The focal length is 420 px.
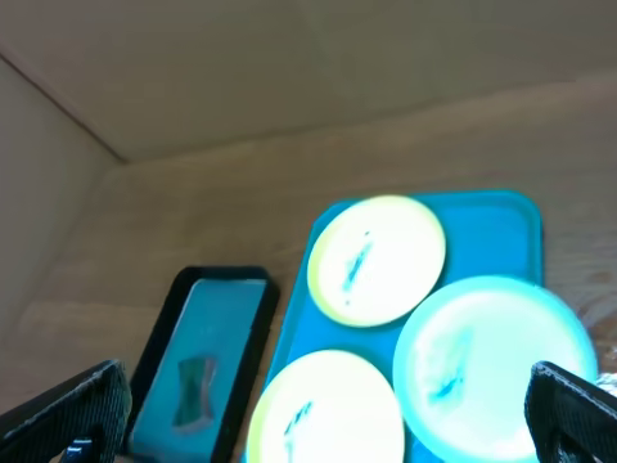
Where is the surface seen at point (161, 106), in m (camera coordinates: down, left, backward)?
(-0.253, 0.296, -0.852)

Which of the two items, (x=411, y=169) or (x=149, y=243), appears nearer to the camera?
(x=411, y=169)

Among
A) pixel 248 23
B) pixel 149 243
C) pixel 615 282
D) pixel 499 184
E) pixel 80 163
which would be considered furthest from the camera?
pixel 80 163

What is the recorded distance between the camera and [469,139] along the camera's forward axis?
22.98 inches

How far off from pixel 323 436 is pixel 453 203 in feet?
1.046

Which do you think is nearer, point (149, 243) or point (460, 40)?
point (460, 40)

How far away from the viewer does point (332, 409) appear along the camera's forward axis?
465mm

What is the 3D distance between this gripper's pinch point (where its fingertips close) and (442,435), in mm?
361

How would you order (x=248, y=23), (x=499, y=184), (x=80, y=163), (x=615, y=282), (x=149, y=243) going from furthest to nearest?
(x=80, y=163)
(x=149, y=243)
(x=248, y=23)
(x=499, y=184)
(x=615, y=282)

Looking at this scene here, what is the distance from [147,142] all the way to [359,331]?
2.351 feet

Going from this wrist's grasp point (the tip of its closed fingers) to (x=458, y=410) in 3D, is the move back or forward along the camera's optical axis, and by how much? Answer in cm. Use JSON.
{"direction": "forward", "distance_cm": 30.5}

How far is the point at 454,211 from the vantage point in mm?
526

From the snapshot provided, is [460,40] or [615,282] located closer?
[615,282]

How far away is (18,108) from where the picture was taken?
3.036 feet

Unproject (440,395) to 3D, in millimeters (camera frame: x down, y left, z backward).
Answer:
(165, -133, -414)

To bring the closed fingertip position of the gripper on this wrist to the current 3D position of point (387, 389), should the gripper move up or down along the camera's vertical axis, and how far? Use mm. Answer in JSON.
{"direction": "down", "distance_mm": 135}

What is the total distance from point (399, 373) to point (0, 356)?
33.83 inches

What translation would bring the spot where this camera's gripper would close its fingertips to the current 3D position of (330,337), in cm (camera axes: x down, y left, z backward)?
(9.7, -2.5, -42.3)

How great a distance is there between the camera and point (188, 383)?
1.919 feet

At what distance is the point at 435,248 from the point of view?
19.60 inches

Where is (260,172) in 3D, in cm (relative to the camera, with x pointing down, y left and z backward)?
(-10.9, 8.9, -78.6)

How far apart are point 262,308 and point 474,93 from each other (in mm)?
444

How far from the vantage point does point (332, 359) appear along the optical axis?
490 mm

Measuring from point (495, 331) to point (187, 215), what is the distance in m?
0.606

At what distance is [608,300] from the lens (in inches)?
15.35

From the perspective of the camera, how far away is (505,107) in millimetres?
582

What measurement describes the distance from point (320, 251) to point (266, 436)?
0.241 metres
